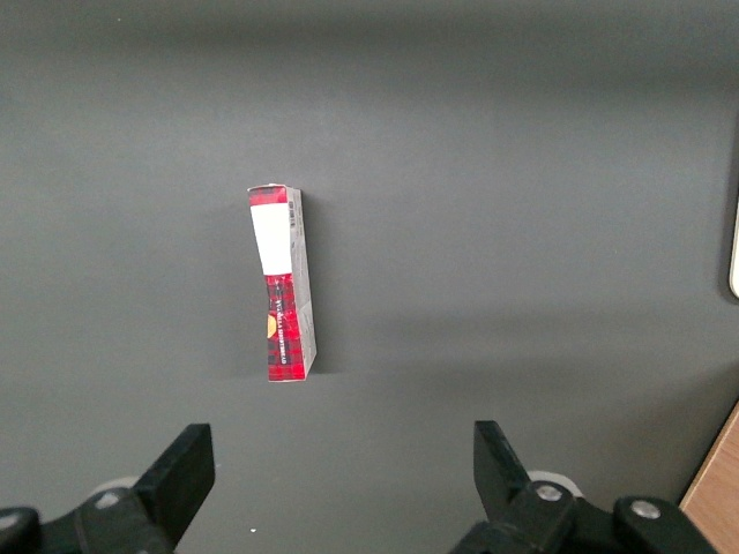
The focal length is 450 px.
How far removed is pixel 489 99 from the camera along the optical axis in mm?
491

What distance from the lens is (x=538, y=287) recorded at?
53.2 cm

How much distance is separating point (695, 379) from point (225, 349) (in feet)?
1.916

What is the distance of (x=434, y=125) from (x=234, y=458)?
48.0cm

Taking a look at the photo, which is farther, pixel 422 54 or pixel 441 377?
pixel 441 377

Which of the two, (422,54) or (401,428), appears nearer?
(422,54)

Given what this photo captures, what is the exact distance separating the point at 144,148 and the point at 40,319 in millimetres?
247

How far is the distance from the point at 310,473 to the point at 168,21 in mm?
558

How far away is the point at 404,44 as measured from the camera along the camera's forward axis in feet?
1.576

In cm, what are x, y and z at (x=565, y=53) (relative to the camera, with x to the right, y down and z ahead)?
(20.8, -24.8, 48.2)

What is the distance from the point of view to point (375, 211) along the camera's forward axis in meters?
0.515

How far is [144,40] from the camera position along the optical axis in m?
0.480

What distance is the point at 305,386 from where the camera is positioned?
1.887 feet

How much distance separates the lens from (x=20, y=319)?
538 millimetres

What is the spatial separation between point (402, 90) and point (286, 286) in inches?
9.78

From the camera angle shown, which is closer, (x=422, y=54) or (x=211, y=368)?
(x=422, y=54)

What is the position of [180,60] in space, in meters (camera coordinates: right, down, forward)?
(-0.209, -0.242, 0.484)

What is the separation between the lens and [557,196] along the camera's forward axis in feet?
1.677

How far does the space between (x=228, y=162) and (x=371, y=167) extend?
162 mm

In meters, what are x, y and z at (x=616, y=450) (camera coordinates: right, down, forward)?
(0.316, 0.218, 0.579)

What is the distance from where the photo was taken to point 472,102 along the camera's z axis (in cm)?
49.2
